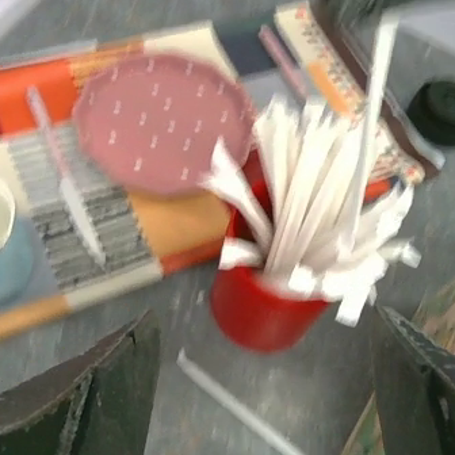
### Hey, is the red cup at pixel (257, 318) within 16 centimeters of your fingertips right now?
No

